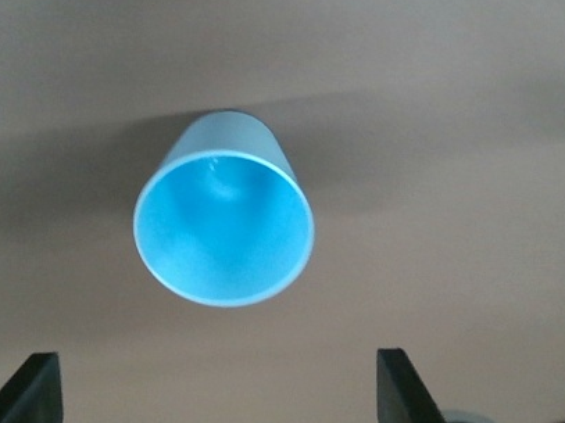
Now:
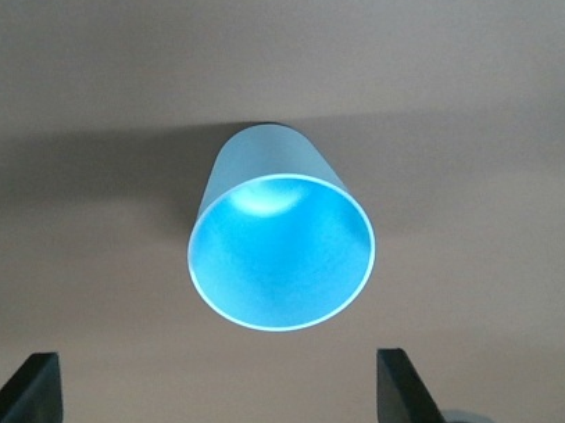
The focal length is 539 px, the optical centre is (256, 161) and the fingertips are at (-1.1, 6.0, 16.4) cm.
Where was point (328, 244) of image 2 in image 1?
[279, 221]
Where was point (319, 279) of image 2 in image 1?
[269, 253]
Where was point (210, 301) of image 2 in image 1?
[163, 280]
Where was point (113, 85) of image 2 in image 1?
[74, 85]
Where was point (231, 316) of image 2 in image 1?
[185, 294]
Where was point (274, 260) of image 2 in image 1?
[233, 239]
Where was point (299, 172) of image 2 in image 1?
[231, 150]
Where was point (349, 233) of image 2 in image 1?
[294, 208]
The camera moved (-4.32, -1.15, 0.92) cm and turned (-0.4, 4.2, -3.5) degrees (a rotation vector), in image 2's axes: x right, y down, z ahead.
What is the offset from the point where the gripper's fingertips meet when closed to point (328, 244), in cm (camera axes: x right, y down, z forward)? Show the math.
Same point in image 1: (279, 221)
Lens distortion: small
Corrected for the turn = (279, 221) rotated by (0.4, -4.2, 3.5) degrees = (236, 217)
Parallax in x = 236 - 328 = -92 px
Pixels from centre = 236 - 256 = -20 px
Depth = (focal length * move right - pixels from centre * move ahead) / parallax = (539 * (-4.32) - (-20) * 0.92) / (-92) = (-2328.48 - (-18.4)) / (-92) = -2310.08 / (-92) = 25.1 cm
Right of the camera = (x - centre x) * depth / focal length = (328 - 256) * 25.1 / 539 = 3.4 cm
Down from the camera = (y - centre y) * depth / focal length = (244 - 161) * 25.1 / 539 = 3.9 cm
Offset = (right, down, depth) - fingertips = (3.4, 3.9, 25.1) - (-1.1, 6.0, 16.4) = (4.5, -2.1, 8.7) cm
Is that point where the fingertips would close? no
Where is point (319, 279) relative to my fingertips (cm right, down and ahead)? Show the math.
Same point in image 1: (269, 253)
Lens distortion: small
Corrected for the turn = (269, 253) rotated by (0.4, -4.2, 3.5) degrees = (224, 249)
Parallax in x = 224 - 319 = -95 px
Pixels from centre = 224 - 256 = -32 px
Depth = (focal length * move right - pixels from centre * move ahead) / parallax = (539 * (-4.32) - (-32) * 0.92) / (-95) = (-2328.48 - (-29.44)) / (-95) = -2299.04 / (-95) = 24.2 cm
Right of the camera = (x - centre x) * depth / focal length = (319 - 256) * 24.2 / 539 = 2.8 cm
Down from the camera = (y - centre y) * depth / focal length = (279 - 161) * 24.2 / 539 = 5.3 cm
Offset = (right, down, depth) - fingertips = (2.8, 5.3, 24.2) - (-1.1, 6.0, 16.4) = (3.9, -0.7, 7.8) cm
Is that point where the fingertips would close? no
